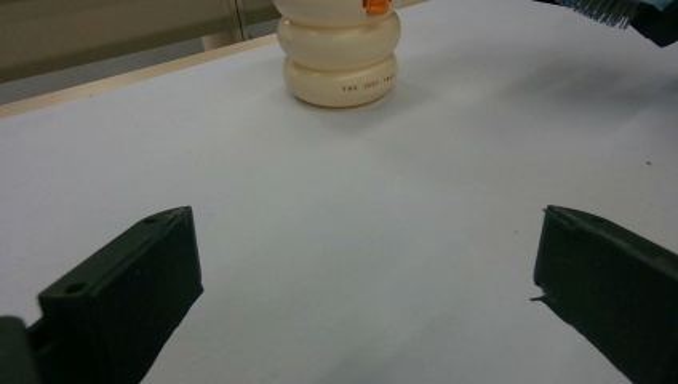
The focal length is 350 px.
1. What's the depth of the jar located at 339,61 in this frame?
[1] 23 inches
[2] 10 inches
[2]
2. Which is closer to where the photo was taken from, the spot at 37,154 or the spot at 50,58?
[1] the spot at 37,154
[2] the spot at 50,58
[1]
3. What's farther from the viewpoint: the bare worktop located at 360,240 or the spot at 120,95?
[1] the bare worktop located at 360,240
[2] the spot at 120,95
[2]
4. From the camera, how far is the spot at 418,87?
[1] 13 inches
[2] 19 inches
[1]
5. How far from the camera would you say the spot at 37,188 is?
[1] 2 inches
[2] 6 inches
[3] 4 inches
[4] 9 inches
[4]
